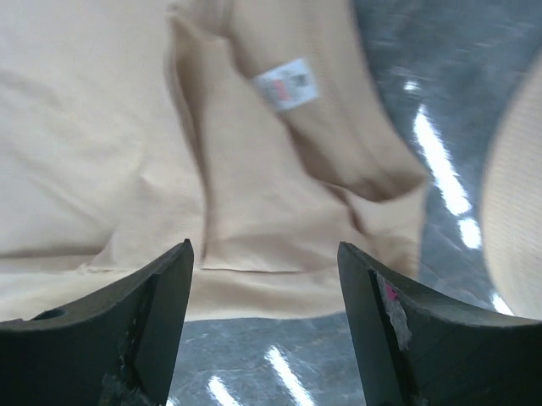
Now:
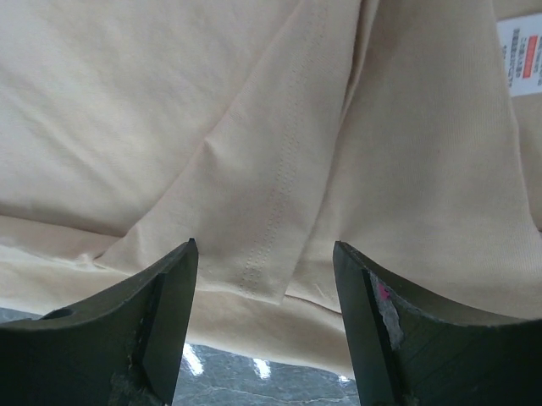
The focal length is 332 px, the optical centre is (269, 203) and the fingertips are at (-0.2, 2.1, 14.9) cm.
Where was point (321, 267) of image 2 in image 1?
[229, 244]
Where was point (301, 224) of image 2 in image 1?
[198, 214]
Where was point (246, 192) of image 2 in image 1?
[164, 200]
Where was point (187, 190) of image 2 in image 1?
[136, 209]
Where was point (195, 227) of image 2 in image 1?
[144, 231]
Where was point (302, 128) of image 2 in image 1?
[183, 155]
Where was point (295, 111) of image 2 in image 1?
[178, 146]
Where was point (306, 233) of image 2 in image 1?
[203, 219]
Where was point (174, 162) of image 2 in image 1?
[127, 194]
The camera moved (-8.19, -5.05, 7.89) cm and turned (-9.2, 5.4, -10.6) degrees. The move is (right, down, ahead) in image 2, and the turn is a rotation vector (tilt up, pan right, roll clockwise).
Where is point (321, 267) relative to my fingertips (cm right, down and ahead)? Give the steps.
Match in image 1: (229, 244)
Lens distortion: small
Corrected for the turn = (229, 244) rotated by (9.2, -5.4, 10.6) degrees = (195, 180)
Parallax in x = 195 - 321 = -126 px
Pixels from centre = 195 - 269 = -74 px
Depth = (focal length * move right - pixels from centre * move ahead) / parallax = (332 * (-8.19) - (-74) * 7.89) / (-126) = (-2719.08 - (-583.86)) / (-126) = -2135.22 / (-126) = 16.9 cm
Right of the camera = (x - centre x) * depth / focal length = (321 - 269) * 16.9 / 332 = 2.6 cm
Down from the camera = (y - centre y) * depth / focal length = (267 - 203) * 16.9 / 332 = 3.3 cm
From the fingertips = (right, down, depth) - fingertips = (2.6, 3.3, 16.9) - (-0.2, 2.1, 14.9) = (2.8, 1.2, 2.0) cm
Between the fingers? no
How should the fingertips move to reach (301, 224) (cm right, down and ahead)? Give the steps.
Match in image 1: (198, 214)
Lens distortion: small
Corrected for the turn = (198, 214) rotated by (9.2, -5.4, 10.6) degrees = (168, 144)
Parallax in x = 168 - 301 = -133 px
Pixels from centre = 168 - 269 = -101 px
Depth = (focal length * move right - pixels from centre * move ahead) / parallax = (332 * (-8.19) - (-101) * 7.89) / (-133) = (-2719.08 - (-796.89)) / (-133) = -1922.19 / (-133) = 14.5 cm
Right of the camera = (x - centre x) * depth / focal length = (301 - 269) * 14.5 / 332 = 1.4 cm
Down from the camera = (y - centre y) * depth / focal length = (224 - 203) * 14.5 / 332 = 0.9 cm
From the fingertips = (right, down, depth) - fingertips = (1.4, 0.9, 14.5) - (-0.2, 2.1, 14.9) = (1.6, -1.2, -0.4) cm
Between the fingers? maybe
